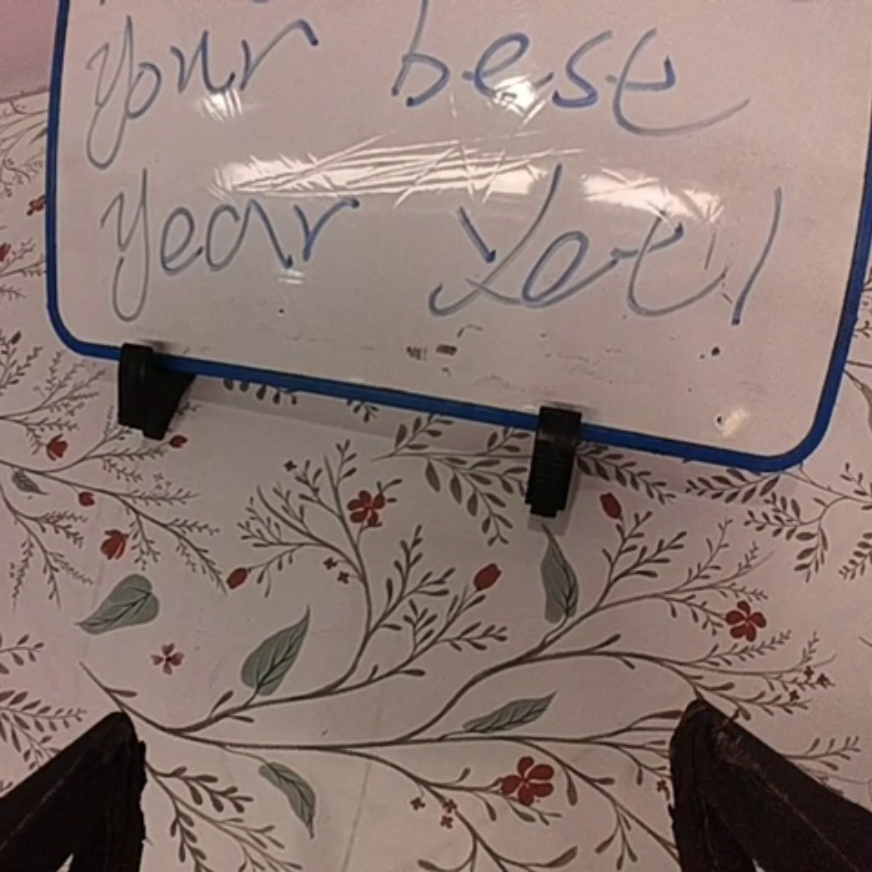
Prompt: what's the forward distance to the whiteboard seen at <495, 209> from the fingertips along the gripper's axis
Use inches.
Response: ~5.0 in.

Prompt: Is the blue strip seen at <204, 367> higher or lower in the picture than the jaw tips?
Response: Higher.

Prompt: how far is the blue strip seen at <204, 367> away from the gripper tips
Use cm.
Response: ~16.4 cm.

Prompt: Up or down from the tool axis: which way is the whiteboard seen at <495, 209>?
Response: Up.

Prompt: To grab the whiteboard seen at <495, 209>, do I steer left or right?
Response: Right.

